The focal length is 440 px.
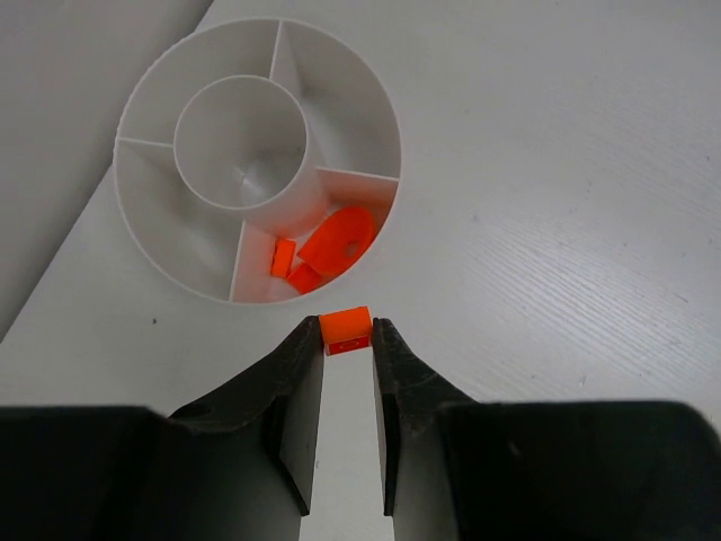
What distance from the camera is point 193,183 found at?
204 mm

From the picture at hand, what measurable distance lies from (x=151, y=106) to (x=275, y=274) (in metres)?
0.116

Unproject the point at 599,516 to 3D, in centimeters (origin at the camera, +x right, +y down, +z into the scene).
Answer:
(1.5, 1.6, 2.9)

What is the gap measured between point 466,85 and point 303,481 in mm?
291

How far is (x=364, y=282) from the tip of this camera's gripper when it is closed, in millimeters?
160

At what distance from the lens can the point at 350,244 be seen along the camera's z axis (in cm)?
27.8

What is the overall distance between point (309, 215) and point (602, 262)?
20.3 centimetres

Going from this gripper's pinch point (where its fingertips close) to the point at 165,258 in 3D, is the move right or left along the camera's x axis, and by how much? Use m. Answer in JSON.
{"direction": "left", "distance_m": 0.101}

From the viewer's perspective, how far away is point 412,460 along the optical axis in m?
0.049

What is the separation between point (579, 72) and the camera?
30.9 centimetres

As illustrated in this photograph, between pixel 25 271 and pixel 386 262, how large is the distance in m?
0.265

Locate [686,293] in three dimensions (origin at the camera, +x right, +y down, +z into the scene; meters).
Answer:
(0.221, 0.011, 0.298)

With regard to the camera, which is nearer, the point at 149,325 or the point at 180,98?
the point at 180,98

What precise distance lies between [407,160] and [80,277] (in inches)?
9.90

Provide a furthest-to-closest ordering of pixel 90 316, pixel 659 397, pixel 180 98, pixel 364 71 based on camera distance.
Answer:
pixel 90 316, pixel 659 397, pixel 180 98, pixel 364 71

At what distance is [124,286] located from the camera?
12.47 inches

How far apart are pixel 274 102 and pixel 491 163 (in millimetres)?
163

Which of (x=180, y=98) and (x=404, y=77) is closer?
(x=180, y=98)

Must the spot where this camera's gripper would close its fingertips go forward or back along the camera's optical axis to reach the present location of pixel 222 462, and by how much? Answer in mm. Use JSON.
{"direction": "back", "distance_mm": 98}

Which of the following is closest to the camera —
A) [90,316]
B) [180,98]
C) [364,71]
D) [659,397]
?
[364,71]

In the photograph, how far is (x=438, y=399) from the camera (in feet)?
0.256

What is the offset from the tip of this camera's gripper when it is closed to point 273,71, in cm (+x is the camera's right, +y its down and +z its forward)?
(-4.0, -12.1, 7.3)

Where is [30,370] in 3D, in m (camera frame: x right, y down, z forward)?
(-0.242, 0.068, 0.317)

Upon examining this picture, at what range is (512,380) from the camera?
30.1 cm

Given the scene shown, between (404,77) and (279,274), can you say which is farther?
(404,77)

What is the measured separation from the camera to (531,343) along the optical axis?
0.302 meters

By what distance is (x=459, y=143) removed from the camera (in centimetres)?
31.1
